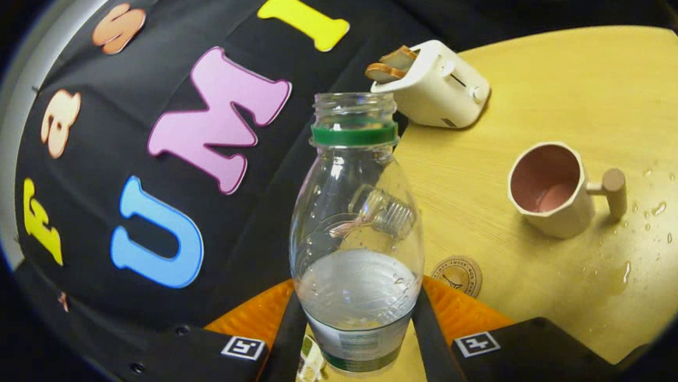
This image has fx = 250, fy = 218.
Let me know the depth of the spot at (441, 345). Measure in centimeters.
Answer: 7.1 cm.
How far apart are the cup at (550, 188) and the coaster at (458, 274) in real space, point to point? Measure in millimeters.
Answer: 178 mm.
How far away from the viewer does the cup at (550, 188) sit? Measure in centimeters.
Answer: 22.1 cm.
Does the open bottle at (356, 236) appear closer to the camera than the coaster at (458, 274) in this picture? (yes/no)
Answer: Yes.
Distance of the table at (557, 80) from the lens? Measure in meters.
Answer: 0.268 m.
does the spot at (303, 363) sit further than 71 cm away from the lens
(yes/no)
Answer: No.
